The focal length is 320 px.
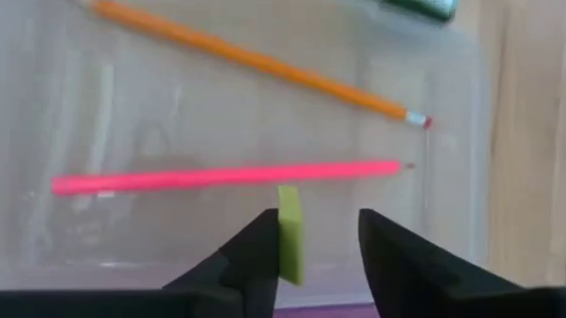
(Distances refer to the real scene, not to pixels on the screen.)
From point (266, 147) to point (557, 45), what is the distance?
0.830 ft

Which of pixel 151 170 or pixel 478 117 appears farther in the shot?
pixel 478 117

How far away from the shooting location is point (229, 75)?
6.12 inches

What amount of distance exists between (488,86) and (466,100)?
0.025 metres

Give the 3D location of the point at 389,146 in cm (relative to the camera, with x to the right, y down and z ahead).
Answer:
(6.1, -0.7, 18.4)

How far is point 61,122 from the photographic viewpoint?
0.430 ft

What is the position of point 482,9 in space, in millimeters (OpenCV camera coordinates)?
(138, -103, 220)

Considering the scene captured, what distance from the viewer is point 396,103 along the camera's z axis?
0.187 meters

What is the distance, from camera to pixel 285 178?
0.158 meters

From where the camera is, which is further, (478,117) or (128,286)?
(478,117)

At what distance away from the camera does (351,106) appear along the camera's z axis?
0.177 m

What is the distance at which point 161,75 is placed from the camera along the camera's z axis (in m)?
0.145

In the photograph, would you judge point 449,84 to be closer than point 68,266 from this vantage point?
No

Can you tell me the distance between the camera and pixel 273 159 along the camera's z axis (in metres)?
0.160

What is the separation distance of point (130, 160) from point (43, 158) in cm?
3.1

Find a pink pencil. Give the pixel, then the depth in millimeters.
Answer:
[220,175], 147 millimeters

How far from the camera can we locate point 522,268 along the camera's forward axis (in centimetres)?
22.5

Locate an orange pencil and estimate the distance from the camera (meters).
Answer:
(260, 60), 0.157 meters

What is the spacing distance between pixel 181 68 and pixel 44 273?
10.0cm
